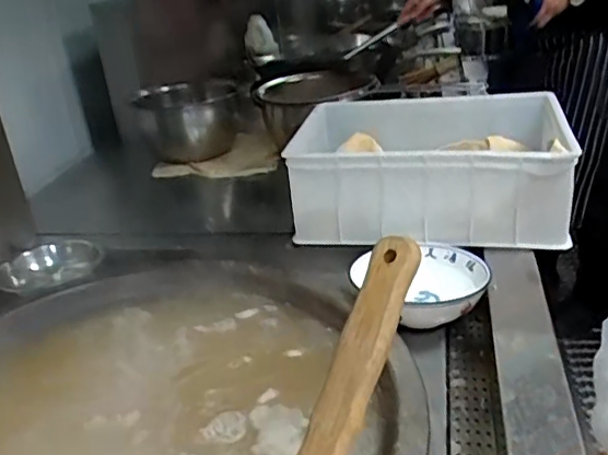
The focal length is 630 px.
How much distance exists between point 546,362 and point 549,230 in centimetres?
29.5

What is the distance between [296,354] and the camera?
2.910ft

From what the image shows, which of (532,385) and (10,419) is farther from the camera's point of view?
(10,419)

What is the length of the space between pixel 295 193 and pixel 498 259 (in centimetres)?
34.6

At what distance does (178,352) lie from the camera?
0.882 m

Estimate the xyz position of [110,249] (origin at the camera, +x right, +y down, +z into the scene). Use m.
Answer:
(-0.363, 0.042, 1.183)

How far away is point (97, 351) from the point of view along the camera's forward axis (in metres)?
0.920

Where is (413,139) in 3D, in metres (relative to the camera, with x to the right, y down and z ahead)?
(0.223, -0.179, 1.279)

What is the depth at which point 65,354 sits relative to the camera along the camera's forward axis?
912 millimetres

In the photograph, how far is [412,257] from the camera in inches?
18.05

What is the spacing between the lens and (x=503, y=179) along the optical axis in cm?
98.4

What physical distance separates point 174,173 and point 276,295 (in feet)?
1.640

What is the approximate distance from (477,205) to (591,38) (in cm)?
112.5

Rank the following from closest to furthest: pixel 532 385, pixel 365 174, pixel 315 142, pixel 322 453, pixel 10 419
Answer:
pixel 322 453
pixel 532 385
pixel 10 419
pixel 365 174
pixel 315 142

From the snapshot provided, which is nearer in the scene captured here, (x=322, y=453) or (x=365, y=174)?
(x=322, y=453)

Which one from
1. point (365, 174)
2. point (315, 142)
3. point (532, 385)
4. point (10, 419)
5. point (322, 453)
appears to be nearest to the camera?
point (322, 453)

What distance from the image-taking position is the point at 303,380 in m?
0.836

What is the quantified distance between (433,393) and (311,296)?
0.229 metres

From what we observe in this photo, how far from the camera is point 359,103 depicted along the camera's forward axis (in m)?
1.351

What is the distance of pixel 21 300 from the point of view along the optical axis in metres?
1.095

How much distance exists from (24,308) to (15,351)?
10.6 cm

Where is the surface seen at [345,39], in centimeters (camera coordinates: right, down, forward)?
(17.9, -81.9, 275.2)

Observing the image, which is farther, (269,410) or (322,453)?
(269,410)
